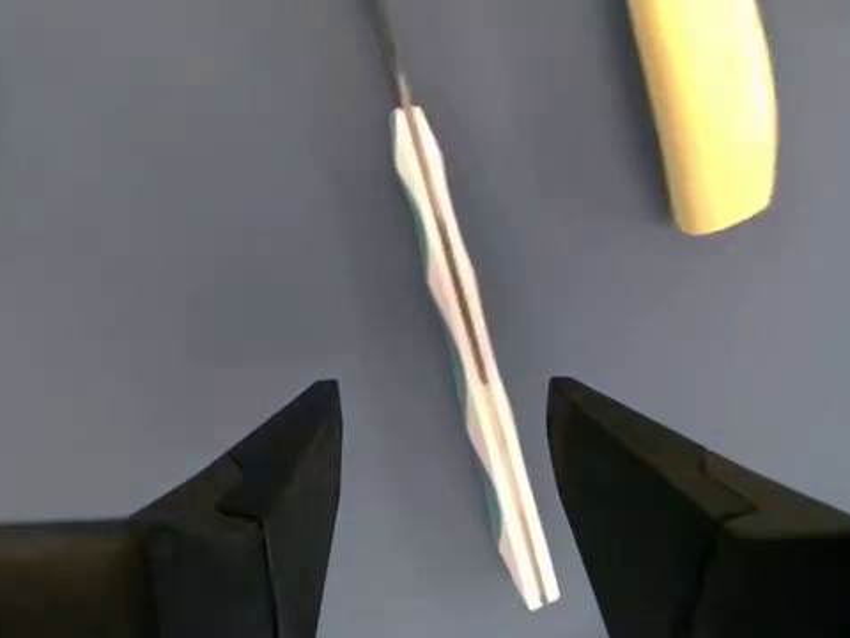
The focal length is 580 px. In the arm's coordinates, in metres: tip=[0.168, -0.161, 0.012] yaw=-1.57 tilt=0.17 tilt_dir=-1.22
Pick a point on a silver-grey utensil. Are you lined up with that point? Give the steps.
Silver-grey utensil: pixel (464, 355)
Where the gripper would land: (414, 369)
Gap right in the image ≈ 0.011 m
Gap up in the image ≈ 0.004 m
Image right, in the arm's axes = (cos(yaw), sin(yaw)) = (cos(-1.57), sin(-1.57)) = (0.001, -1.000)
Image up, in the arm's axes = (-sin(yaw), cos(yaw)) = (1.000, 0.001)
Move = gap right × image right + gap up × image up = 0.011 × (0.001, -1.000) + 0.004 × (1.000, 0.001) = (0.004, -0.011) m
New position = tip + move = (0.168, -0.161) + (0.004, -0.011) = (0.172, -0.172) m
Length of the move = √(0.004² + (-0.011)²) = 0.012 m
Lined up (within 0.02 m)? 0.012 < 0.02, so yes
